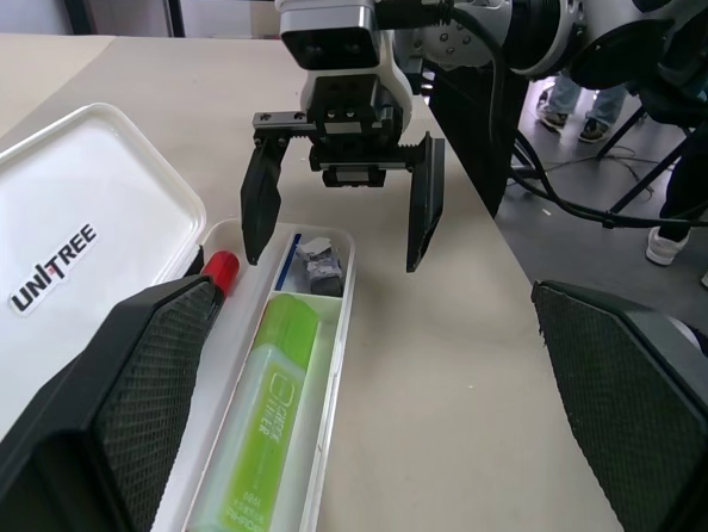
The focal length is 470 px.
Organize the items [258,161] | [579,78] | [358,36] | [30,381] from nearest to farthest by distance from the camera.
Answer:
1. [30,381]
2. [358,36]
3. [258,161]
4. [579,78]

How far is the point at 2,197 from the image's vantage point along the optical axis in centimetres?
16.9

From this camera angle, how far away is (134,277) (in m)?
0.204

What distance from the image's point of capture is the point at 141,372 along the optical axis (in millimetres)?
66

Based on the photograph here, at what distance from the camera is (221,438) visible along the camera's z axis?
186 mm

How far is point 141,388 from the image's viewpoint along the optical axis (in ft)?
0.216

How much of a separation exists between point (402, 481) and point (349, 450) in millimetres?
24

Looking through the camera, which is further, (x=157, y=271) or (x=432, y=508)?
(x=157, y=271)

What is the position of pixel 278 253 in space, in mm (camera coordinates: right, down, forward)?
(-47, -8, 286)

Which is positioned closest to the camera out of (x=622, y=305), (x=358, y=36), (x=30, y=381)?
(x=622, y=305)

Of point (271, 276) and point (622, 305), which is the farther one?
point (271, 276)

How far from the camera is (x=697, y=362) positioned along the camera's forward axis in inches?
2.58

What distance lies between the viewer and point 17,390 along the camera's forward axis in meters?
0.145

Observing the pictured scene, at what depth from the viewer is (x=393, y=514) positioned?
0.168 m

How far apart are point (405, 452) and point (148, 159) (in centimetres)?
19.1

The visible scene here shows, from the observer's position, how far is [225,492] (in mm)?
169

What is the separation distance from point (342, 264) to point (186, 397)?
0.661 feet

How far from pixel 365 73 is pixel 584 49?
0.577ft

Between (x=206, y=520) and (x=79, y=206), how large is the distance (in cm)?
13.7

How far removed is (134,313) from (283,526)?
12.2 centimetres

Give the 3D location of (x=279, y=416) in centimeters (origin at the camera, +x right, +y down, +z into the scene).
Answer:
(-3.1, 6.3, 19.5)

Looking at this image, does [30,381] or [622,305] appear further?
[30,381]

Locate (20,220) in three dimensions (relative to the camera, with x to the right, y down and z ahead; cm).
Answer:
(-12.6, -1.7, 17.1)
